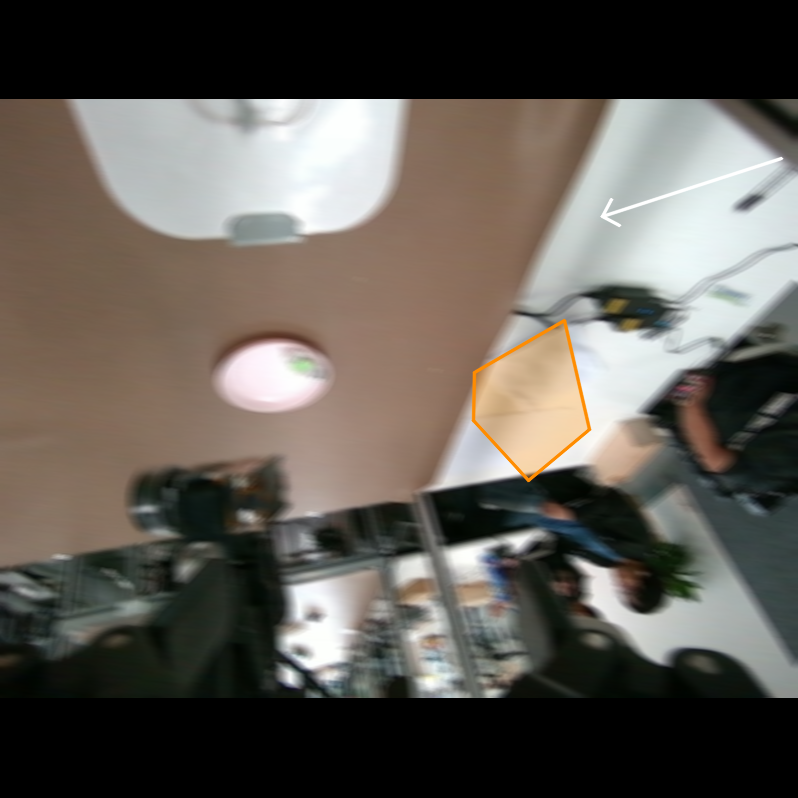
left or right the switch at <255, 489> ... Left
